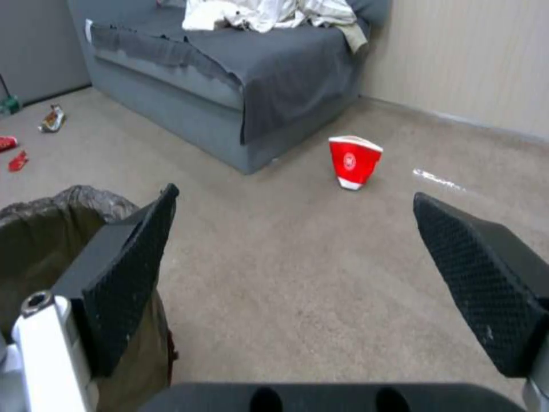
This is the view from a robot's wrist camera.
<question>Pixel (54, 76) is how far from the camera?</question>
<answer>roughly 157.8 cm</answer>
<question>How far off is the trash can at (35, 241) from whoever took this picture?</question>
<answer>roughly 37.7 cm</answer>
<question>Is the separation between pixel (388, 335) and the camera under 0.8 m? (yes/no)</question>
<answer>yes</answer>
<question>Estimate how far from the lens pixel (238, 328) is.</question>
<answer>roughly 53.5 cm</answer>
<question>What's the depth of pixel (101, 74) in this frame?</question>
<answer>roughly 151.2 cm</answer>
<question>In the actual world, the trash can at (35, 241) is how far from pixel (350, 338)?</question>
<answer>roughly 50.4 cm</answer>
